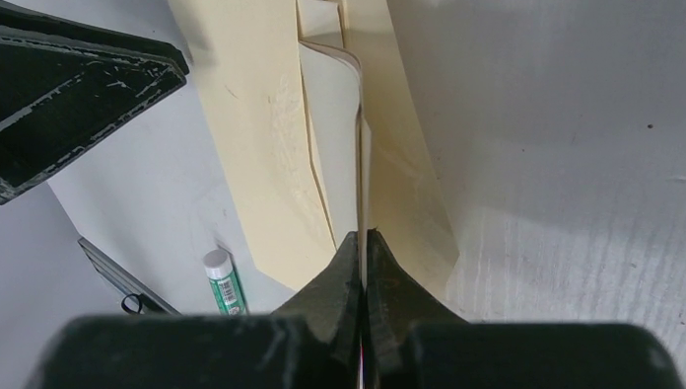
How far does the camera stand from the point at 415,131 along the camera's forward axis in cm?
15.1

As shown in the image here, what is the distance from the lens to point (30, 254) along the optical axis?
73.5 cm

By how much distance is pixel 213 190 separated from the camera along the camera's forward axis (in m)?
0.288

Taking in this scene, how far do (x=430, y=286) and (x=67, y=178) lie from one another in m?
0.540

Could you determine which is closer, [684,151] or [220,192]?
[684,151]

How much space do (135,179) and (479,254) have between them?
12.71 inches

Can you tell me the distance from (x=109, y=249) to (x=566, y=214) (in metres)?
0.630

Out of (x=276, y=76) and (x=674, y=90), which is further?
(x=276, y=76)

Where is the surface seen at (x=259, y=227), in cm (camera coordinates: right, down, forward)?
(-5.1, 2.0, 26.9)

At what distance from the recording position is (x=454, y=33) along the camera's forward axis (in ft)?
0.404

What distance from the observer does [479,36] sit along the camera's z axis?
4.68 inches

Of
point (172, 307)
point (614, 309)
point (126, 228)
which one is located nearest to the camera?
point (614, 309)

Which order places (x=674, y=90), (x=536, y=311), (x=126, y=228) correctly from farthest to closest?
(x=126, y=228) → (x=536, y=311) → (x=674, y=90)

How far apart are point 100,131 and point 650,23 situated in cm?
19.9

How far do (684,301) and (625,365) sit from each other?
119 mm

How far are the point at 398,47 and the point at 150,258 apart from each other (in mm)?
437

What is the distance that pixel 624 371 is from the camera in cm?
2.9

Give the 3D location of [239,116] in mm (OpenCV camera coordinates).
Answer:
(-53, -40, 220)

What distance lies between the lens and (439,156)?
0.492ft

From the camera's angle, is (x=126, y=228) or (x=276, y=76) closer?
(x=276, y=76)

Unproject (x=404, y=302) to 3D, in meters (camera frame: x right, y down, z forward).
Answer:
(0.012, 0.021, 0.083)

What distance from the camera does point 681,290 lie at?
0.381 feet

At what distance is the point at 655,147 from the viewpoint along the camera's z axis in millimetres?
103
